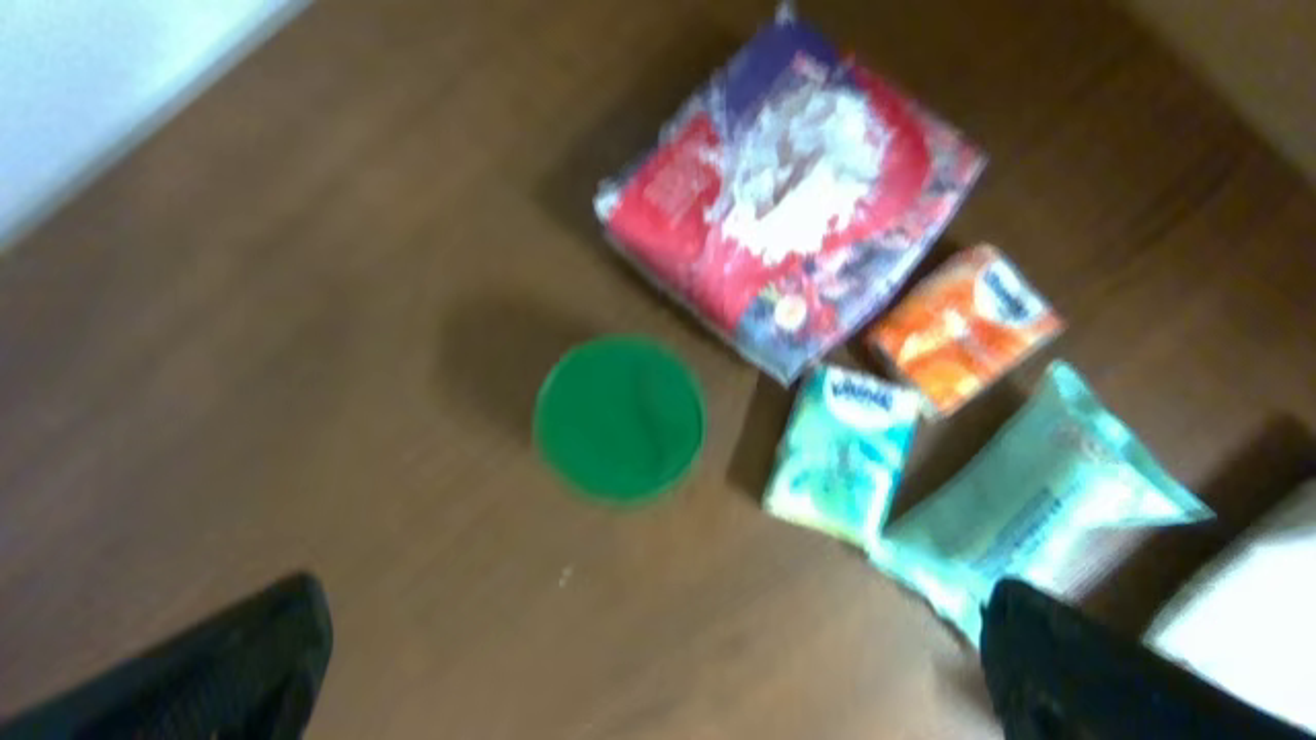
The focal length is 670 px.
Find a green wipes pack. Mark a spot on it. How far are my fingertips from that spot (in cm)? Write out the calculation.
Where the fingertips would meet: pixel (650, 613), depth ≈ 9.5 cm
Green wipes pack: pixel (1062, 479), depth ≈ 28.6 cm
Forward = object depth - fingertip depth = 28.6 - 9.5 = 19.1 cm
Right of the fingertips ≈ 17.7 cm
Down from the fingertips ≈ 1.4 cm
Straight-line distance = √(forward² + right² + down²) = √(19.1² + 17.7² + 1.4²) = 26.1 cm
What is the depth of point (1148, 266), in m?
0.344
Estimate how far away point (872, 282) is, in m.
0.292
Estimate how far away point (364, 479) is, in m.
0.347
